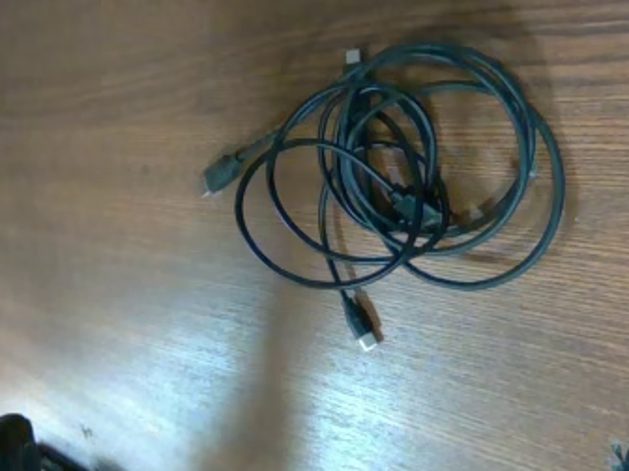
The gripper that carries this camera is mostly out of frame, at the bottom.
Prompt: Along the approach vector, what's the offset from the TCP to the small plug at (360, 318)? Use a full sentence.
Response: The along-axis distance from the fingertips to the small plug at (360, 318) works out to 20.1 centimeters.

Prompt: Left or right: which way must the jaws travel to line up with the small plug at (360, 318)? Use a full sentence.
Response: The small plug at (360, 318) is positioned to the gripper's right.

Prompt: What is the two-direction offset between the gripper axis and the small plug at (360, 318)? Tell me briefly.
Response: Move the gripper 1.2 centimeters right and 10.4 centimeters down.

